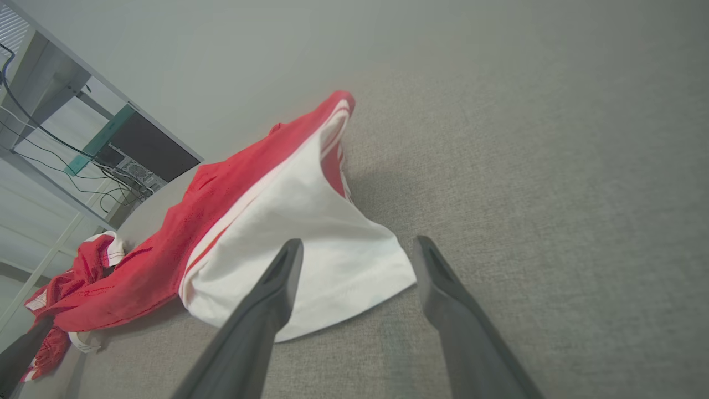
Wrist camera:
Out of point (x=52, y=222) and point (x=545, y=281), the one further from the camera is point (x=52, y=222).
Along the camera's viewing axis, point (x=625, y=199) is 116mm out.
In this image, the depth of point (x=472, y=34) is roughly 276mm.
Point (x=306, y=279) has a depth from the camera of 143mm.
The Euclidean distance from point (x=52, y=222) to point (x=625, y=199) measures 2137mm.
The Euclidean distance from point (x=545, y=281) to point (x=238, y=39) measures 695mm.
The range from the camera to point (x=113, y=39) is 576mm.
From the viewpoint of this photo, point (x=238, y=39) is 589mm away.
